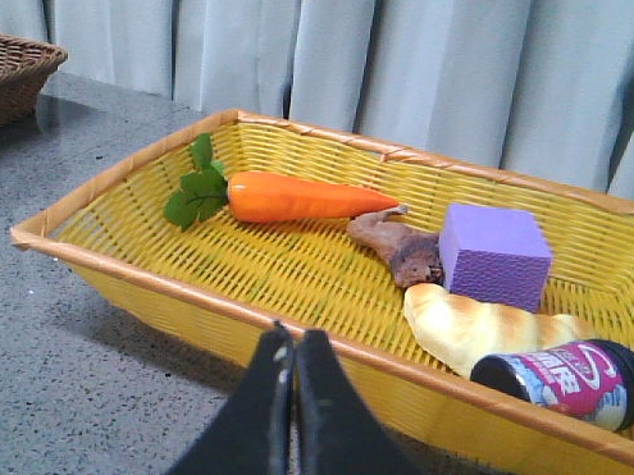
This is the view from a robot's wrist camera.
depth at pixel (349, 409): 3 inches.
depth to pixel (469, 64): 24 inches.
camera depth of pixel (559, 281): 20 inches.
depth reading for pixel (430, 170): 21 inches.
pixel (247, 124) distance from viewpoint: 22 inches.
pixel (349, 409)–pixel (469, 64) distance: 23 inches.
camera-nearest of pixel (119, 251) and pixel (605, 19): Pixel (119, 251).
